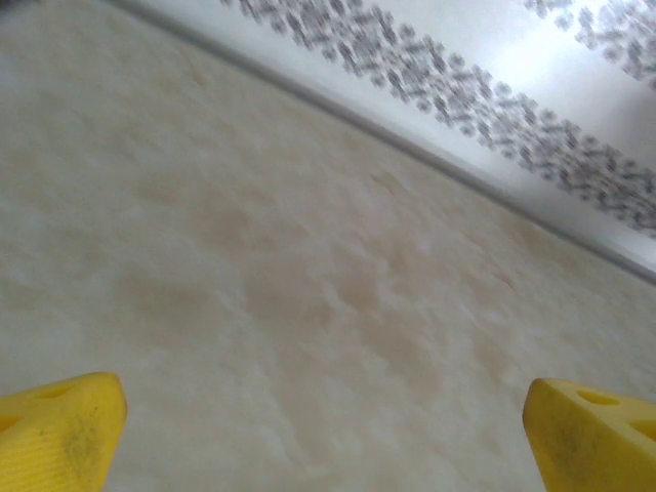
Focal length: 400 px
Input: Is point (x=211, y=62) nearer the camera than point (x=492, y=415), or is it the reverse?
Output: Point (x=492, y=415)
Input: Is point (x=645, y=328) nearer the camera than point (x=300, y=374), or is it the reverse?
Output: Point (x=300, y=374)
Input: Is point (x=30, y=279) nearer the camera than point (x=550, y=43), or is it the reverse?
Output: Point (x=30, y=279)
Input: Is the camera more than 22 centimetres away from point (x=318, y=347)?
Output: Yes
